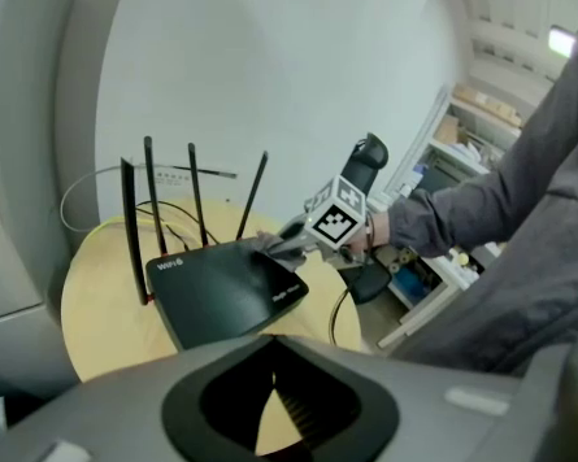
the spot at pixel (389, 345) range from camera: 1427 millimetres.
the spot at pixel (383, 160) range from camera: 1133 millimetres.
the spot at pixel (392, 265) range from camera: 1975 millimetres.
the spot at pixel (179, 217) range from camera: 445 millimetres.
the spot at pixel (178, 142) range from camera: 450 millimetres.
the spot at pixel (269, 408) range from camera: 202 millimetres.
